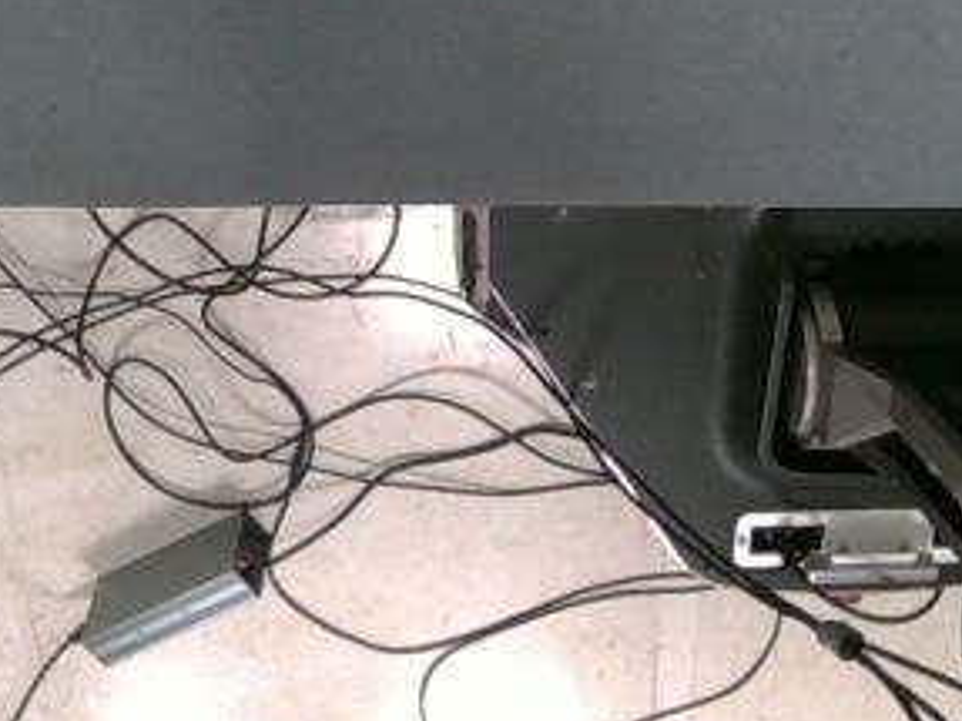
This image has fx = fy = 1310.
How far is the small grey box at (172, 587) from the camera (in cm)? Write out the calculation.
Real size: about 23.4 cm
Edges: (74, 637), (269, 540)
Size in pixels = sqrt((269 - 74)^2 + (637 - 540)^2) = 218 px
Distance = focal length * real size / size in pixels = 1310 * 23.4 / 218 = 140.6 cm
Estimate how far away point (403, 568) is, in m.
1.517
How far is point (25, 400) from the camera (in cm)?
135.7
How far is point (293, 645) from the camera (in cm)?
157.7
